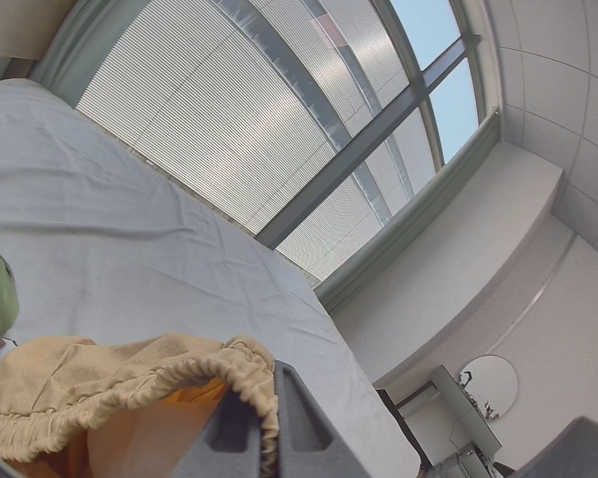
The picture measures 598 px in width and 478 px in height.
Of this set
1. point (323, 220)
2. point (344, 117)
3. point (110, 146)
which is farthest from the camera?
point (323, 220)

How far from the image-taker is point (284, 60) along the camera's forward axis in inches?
40.21

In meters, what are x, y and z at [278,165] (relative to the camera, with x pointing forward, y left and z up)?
(1.359, 0.117, 0.449)

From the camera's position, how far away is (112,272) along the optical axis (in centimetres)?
33.7

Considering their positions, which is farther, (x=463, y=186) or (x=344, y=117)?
(x=463, y=186)

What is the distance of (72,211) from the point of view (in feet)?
1.07

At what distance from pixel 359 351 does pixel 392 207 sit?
1286 mm

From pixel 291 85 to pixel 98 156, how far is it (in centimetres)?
101.5

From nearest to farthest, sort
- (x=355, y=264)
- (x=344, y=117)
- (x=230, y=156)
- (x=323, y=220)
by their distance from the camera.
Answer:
1. (x=230, y=156)
2. (x=344, y=117)
3. (x=323, y=220)
4. (x=355, y=264)

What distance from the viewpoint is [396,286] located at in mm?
2021

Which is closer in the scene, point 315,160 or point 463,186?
point 315,160

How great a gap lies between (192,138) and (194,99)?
0.19m

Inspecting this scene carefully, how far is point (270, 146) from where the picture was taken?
49.67 inches

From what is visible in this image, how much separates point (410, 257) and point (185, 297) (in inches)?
82.02

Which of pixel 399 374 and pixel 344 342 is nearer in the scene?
pixel 344 342

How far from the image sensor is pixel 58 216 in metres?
0.29

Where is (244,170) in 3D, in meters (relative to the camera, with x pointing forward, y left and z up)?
(1.260, 0.305, 0.400)

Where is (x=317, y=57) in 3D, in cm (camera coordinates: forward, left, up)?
(108.7, -13.6, 101.2)

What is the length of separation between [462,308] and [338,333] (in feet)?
3.85

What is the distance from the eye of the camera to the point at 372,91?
137.2cm

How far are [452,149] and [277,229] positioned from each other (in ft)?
6.27

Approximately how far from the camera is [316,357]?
80.7 cm

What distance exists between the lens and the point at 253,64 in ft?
3.15
